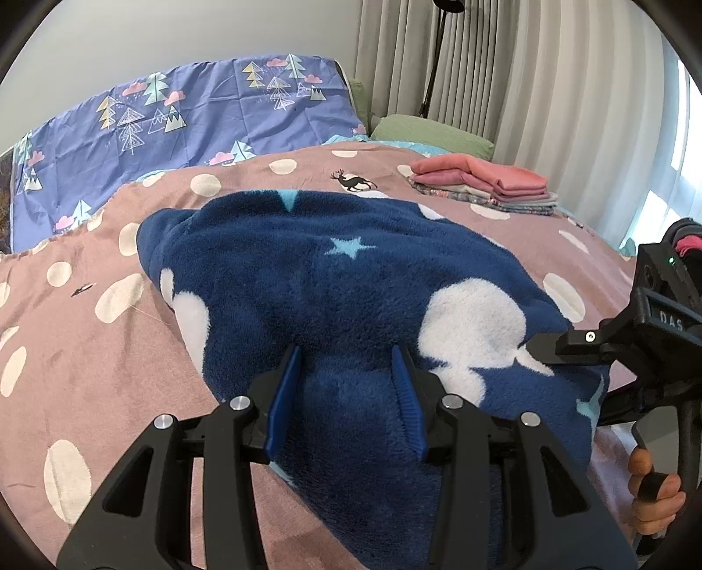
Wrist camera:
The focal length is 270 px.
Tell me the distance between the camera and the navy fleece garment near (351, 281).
About 0.130m
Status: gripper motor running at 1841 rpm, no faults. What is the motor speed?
The motor speed is 1841 rpm.
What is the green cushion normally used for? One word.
Resting
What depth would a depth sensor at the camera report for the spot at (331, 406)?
About 0.101m
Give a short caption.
Gripper holding navy fleece over a bed
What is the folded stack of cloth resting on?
The spotted bed cover
